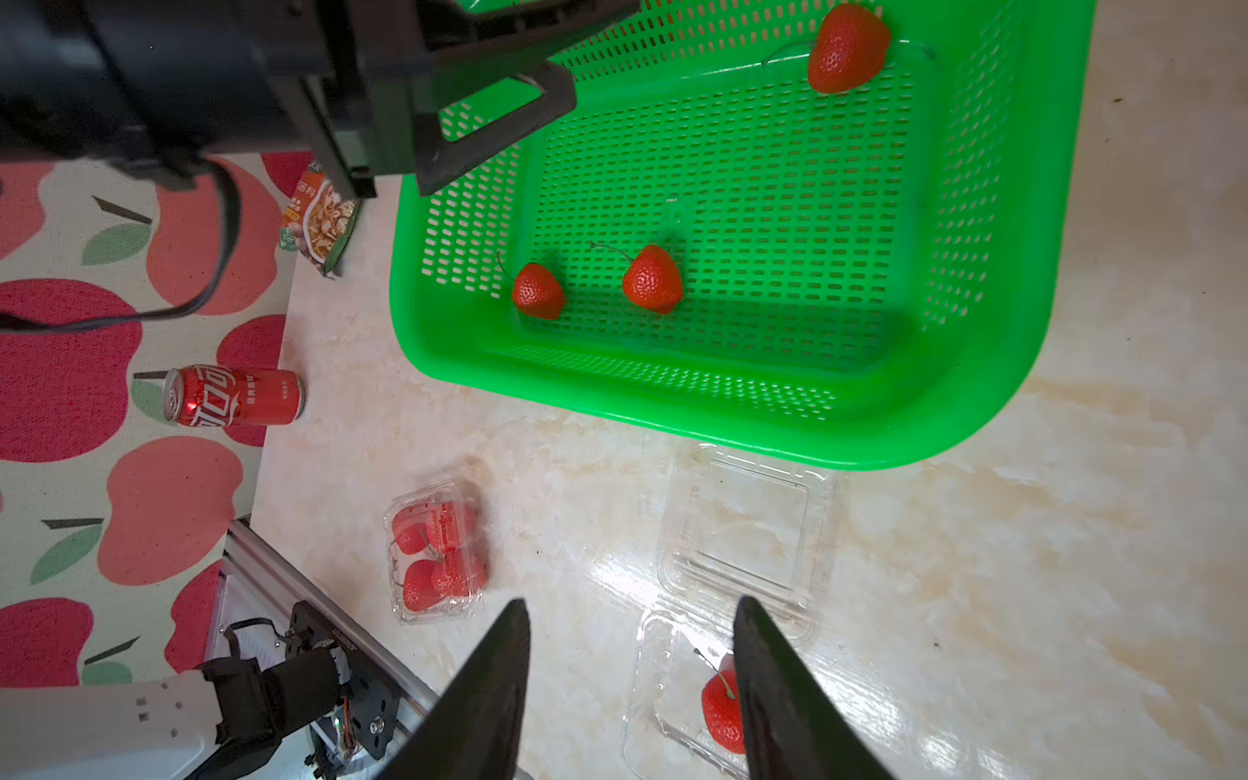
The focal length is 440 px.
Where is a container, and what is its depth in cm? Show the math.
Location: (431, 524)
Opposite edges: (388, 557), (485, 544)
Size in pixels = sqrt((485 - 388)**2 + (557 - 544)**2) = 98 px
True size ~ 9.1 cm
Depth = focal length * true size / size in pixels = 440 * 9.1 / 98 = 40.9 cm
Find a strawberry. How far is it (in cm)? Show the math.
Location: (851, 44)
Opposite edges: (816, 40), (884, 64)
Size in pixels = sqrt((884 - 816)**2 + (64 - 40)**2) = 72 px
True size ~ 4.2 cm
Depth = focal length * true size / size in pixels = 440 * 4.2 / 72 = 25.7 cm
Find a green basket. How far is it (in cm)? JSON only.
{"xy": [855, 220], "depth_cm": 26.5}
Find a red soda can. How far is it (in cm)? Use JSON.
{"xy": [214, 396], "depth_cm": 48.2}
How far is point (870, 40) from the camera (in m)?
0.25
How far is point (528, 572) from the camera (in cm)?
36.9
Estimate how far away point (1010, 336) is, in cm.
16.1
